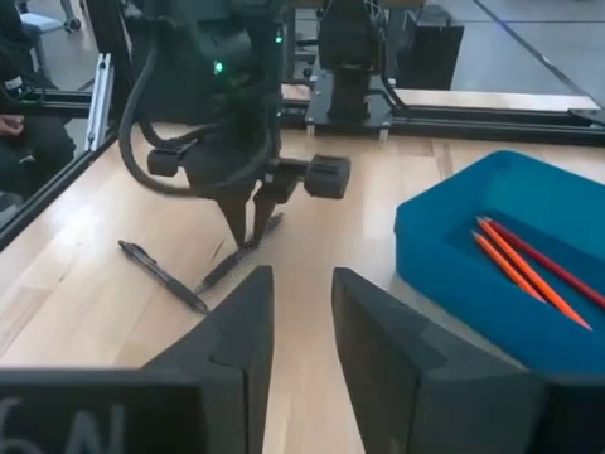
- approach-axis distance from the jaw tips to the black pen at (x=136, y=254): 27.9 centimeters.
- measured fingertip distance to the blue bin at (x=596, y=227): 40.7 centimeters.
- the black pen at (x=136, y=254) left/right of gripper: Left.
